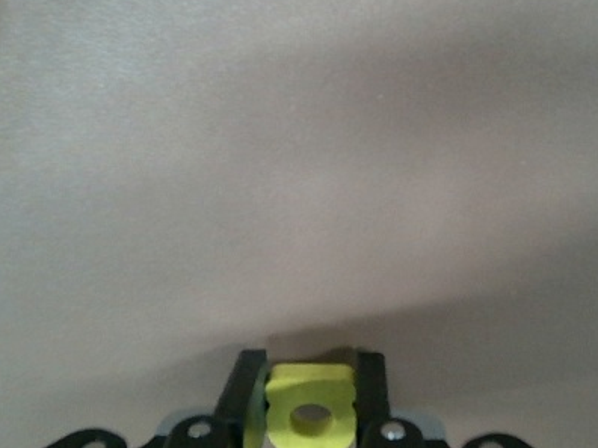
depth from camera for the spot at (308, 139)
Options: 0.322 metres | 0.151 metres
0.151 metres
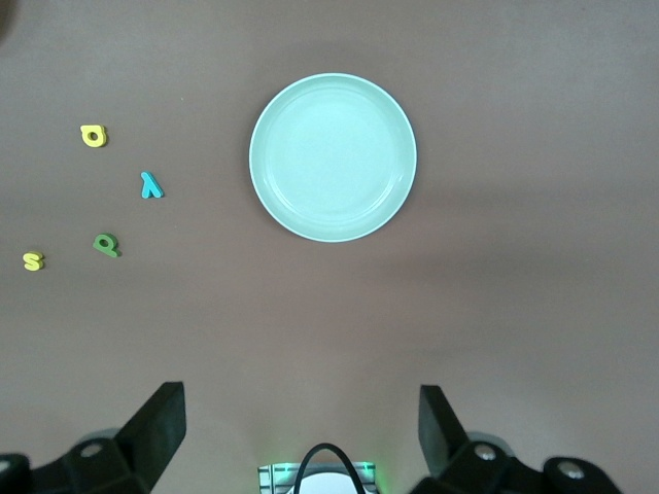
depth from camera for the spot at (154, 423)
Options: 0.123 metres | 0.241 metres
0.123 metres
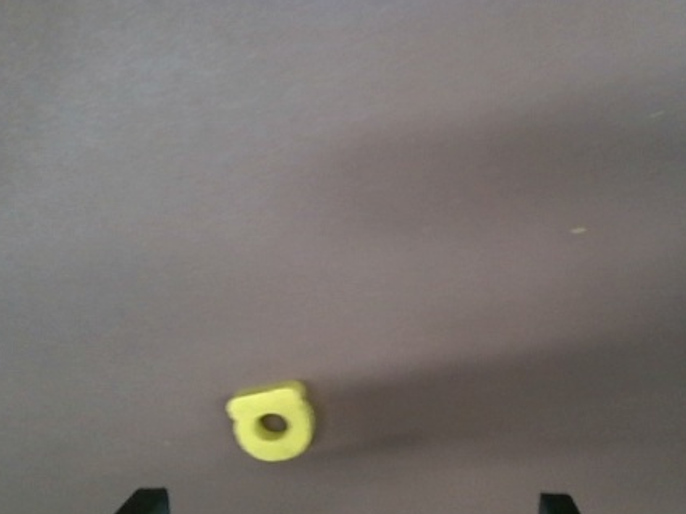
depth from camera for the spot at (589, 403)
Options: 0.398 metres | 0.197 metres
0.197 metres
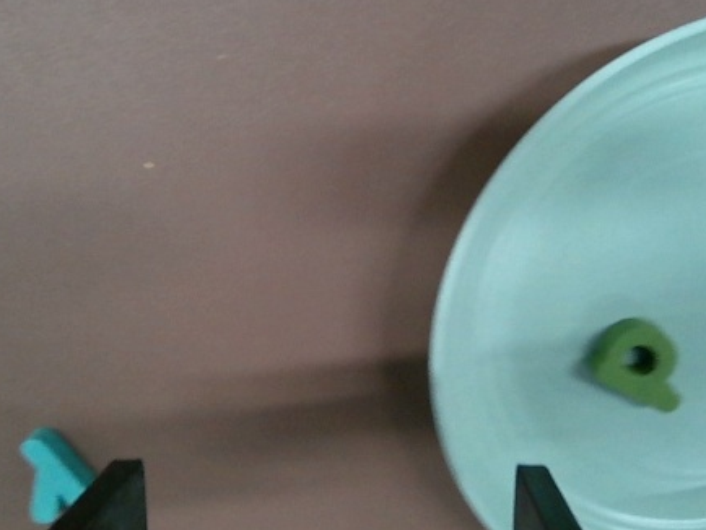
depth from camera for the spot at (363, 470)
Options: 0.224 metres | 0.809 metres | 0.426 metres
0.224 metres
